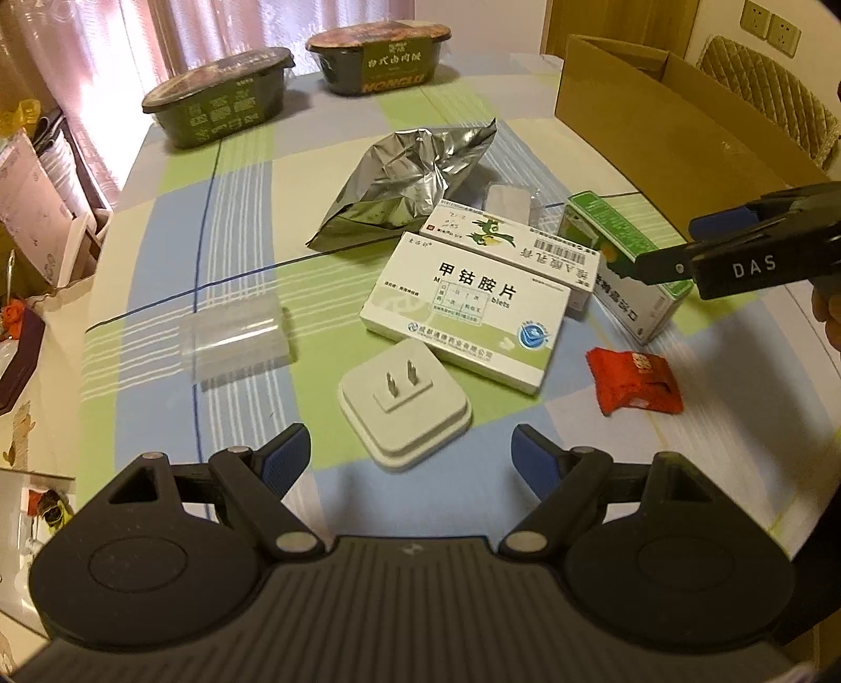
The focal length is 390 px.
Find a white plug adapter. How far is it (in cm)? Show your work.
Position in the image: (404, 407)
Edges: (373, 357), (436, 452)
Apparent size = √((436 - 373)² + (452 - 357)²) = 114 px
True size ≈ 6.4 cm
Distance = focal length · true size / apparent size = 390 · 6.4 / 114 = 21.9 cm
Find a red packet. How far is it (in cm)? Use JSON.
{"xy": [634, 381], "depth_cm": 22.7}
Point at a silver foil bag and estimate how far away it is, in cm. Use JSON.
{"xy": [409, 179], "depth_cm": 29.4}
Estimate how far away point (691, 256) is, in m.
0.157
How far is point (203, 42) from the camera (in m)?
0.872
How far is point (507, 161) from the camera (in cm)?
38.5
